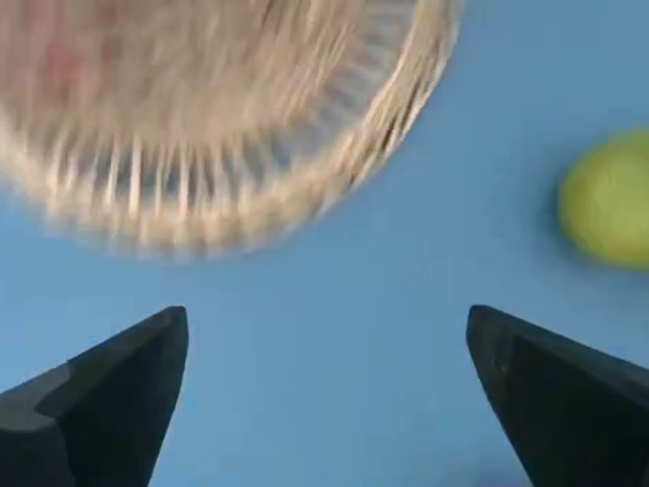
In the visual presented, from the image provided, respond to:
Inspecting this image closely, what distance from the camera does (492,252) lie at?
294 millimetres

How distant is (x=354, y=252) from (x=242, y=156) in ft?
0.326

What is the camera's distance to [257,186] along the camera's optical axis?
11.42 inches

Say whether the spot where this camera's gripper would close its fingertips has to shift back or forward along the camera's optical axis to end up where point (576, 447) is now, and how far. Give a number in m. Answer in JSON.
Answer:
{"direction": "back", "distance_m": 0.036}

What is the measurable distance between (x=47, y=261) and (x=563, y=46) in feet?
1.257

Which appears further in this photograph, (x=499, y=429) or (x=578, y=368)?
(x=499, y=429)

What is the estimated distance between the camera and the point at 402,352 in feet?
0.929

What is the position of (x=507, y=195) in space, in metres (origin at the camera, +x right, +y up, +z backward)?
(0.120, 0.032, -0.299)

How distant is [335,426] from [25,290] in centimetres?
22.9

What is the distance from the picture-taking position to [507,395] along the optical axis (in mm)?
92

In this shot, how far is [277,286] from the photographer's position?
0.287 metres

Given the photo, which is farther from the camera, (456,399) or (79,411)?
(456,399)

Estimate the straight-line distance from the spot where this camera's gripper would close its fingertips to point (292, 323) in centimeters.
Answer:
17.8

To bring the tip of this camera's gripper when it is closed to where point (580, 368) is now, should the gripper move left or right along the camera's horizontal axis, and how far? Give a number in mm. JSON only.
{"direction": "right", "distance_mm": 40}

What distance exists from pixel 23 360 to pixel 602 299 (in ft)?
1.248

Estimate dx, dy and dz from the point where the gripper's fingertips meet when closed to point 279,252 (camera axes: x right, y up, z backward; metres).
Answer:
(-0.031, 0.014, -0.181)

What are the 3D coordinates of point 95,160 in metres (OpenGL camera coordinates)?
(-0.161, 0.058, -0.294)

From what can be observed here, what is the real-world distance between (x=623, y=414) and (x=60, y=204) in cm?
31.9

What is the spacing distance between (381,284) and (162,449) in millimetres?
177

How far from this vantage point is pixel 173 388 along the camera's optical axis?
0.092 meters

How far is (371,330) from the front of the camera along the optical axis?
0.934 ft

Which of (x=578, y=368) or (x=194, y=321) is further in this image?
(x=194, y=321)

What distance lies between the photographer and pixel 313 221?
0.294 metres

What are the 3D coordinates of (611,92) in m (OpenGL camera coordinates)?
(0.191, 0.101, -0.308)

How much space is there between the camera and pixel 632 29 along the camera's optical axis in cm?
31.4
